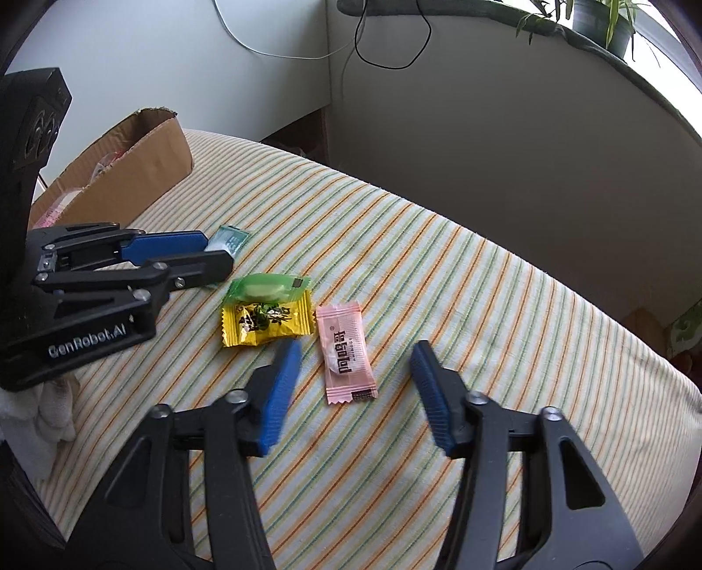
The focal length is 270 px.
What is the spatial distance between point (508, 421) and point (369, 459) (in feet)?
0.21

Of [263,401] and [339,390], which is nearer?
[263,401]

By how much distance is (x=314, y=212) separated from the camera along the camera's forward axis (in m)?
0.17

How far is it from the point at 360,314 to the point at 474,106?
0.47 meters

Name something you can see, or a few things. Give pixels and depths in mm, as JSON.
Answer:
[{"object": "pink packet", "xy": [347, 351], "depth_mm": 120}]

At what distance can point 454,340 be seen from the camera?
0.415 feet

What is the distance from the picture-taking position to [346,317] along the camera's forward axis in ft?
0.43

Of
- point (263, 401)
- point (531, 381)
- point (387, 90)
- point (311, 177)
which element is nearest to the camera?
point (263, 401)

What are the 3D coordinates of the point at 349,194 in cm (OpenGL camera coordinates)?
(-0.3, 5.8, -18.4)

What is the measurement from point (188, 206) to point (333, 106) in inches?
21.49

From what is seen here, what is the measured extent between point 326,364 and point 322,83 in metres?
0.64

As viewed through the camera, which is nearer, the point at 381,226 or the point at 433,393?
the point at 433,393

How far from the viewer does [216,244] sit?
155 millimetres

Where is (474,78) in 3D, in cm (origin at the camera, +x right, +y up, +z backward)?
(21.5, 35.3, -34.7)

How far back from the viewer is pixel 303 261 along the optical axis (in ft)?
0.50

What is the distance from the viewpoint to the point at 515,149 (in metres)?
0.40

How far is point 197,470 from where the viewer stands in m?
0.09

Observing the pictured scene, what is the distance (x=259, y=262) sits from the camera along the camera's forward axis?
0.502 feet
